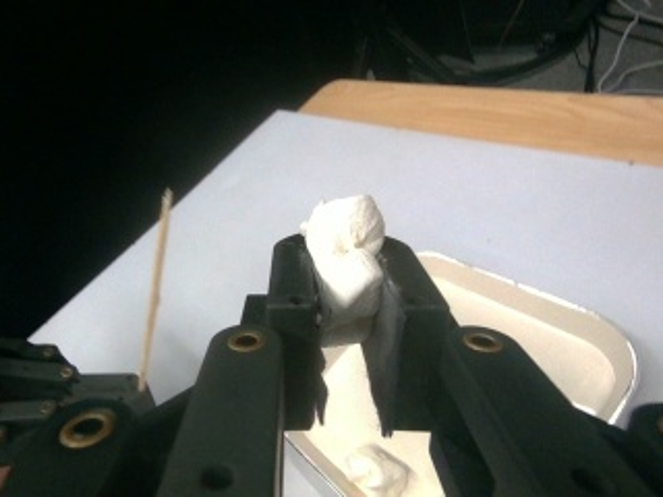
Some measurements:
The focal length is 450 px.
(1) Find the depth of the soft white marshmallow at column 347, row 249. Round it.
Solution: 10 cm
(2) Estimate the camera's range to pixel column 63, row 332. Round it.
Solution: 44 cm
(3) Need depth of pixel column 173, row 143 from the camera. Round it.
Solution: 101 cm
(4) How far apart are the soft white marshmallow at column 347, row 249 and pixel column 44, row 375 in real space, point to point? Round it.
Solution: 21 cm
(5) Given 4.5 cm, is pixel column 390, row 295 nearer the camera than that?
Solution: no
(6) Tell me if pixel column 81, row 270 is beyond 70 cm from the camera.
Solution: yes
